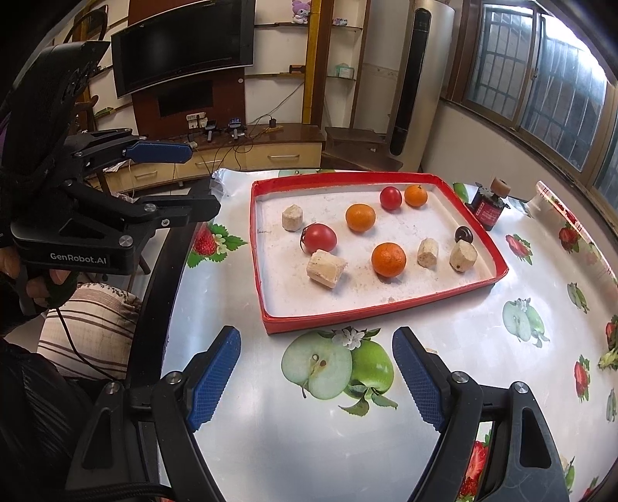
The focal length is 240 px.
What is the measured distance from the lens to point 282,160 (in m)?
1.670

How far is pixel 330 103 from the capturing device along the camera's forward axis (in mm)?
1709

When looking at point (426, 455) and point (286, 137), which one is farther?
point (286, 137)

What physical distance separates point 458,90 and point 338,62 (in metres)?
1.023

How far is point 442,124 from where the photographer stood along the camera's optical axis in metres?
1.558

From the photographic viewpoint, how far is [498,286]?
0.823ft

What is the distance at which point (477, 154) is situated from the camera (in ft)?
4.260

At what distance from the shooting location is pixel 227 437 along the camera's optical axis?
0.443 ft

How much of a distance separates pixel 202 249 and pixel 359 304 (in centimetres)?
16.9

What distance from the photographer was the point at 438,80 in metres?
1.217

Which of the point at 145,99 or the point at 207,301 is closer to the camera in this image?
the point at 207,301

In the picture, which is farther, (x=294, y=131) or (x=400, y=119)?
(x=294, y=131)

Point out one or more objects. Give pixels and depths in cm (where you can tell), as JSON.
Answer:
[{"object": "red-rimmed tray", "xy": [258, 247]}, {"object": "TV cabinet", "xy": [247, 154], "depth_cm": 156.6}, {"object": "dark fruit", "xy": [462, 233], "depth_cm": 27.4}, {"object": "cork lid", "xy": [501, 187], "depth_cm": 27.3}]

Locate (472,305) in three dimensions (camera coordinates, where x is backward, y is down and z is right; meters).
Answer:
(-0.229, 0.046, 0.182)

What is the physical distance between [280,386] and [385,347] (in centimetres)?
9.5

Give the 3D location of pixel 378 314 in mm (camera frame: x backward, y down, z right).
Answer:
(-205, 43, 57)

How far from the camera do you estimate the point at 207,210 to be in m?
0.135

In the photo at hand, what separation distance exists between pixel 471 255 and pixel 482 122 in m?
1.693
